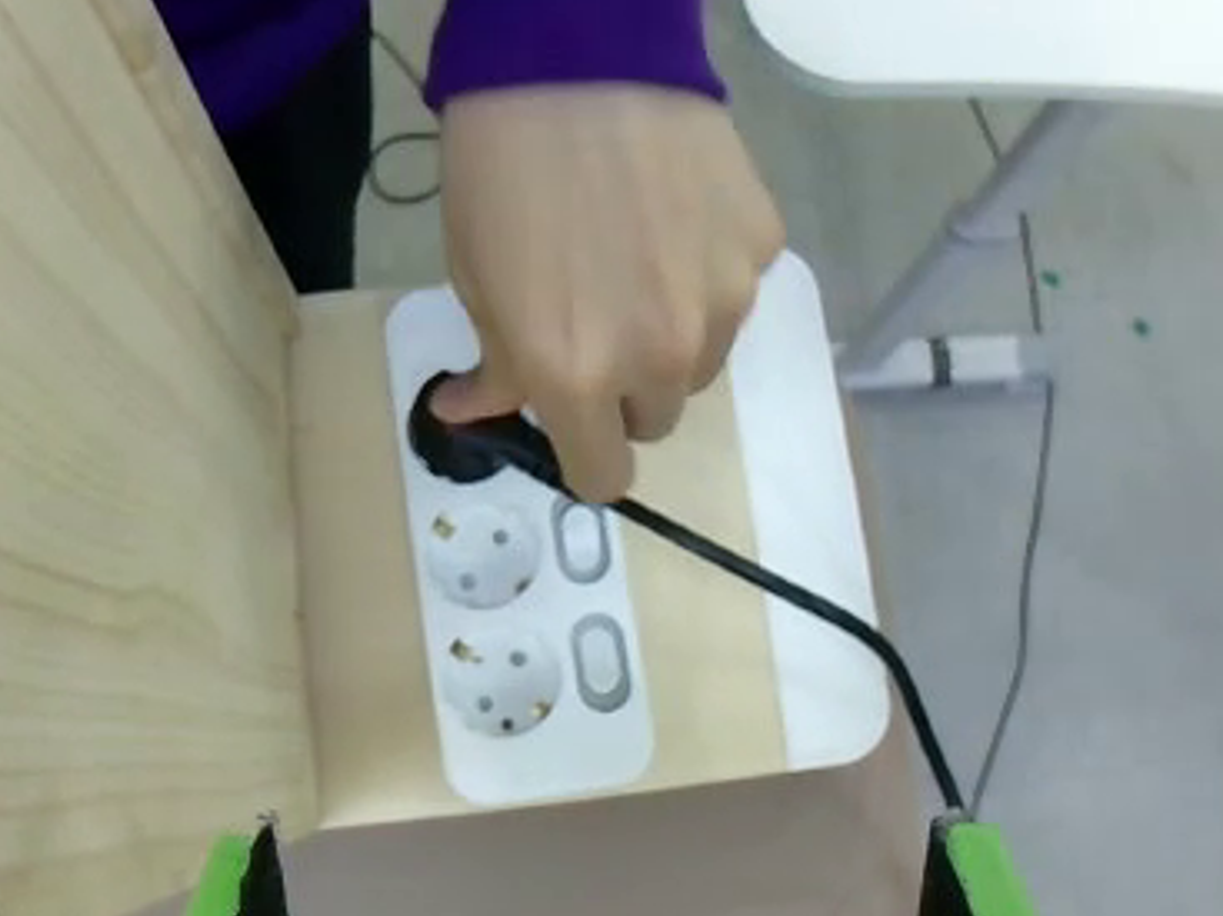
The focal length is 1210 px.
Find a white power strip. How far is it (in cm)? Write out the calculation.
Location: (524, 594)
Opposite edges: (415, 556), (619, 525)
Size in pixels = sqrt((619 - 415)**2 + (556 - 525)**2) = 206 px
True size ~ 6.8 cm
Distance from the camera = focal length * true size / size in pixels = 1210 * 6.8 / 206 = 39.9 cm
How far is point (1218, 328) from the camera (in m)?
1.48
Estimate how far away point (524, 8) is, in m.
0.29
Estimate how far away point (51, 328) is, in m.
0.19
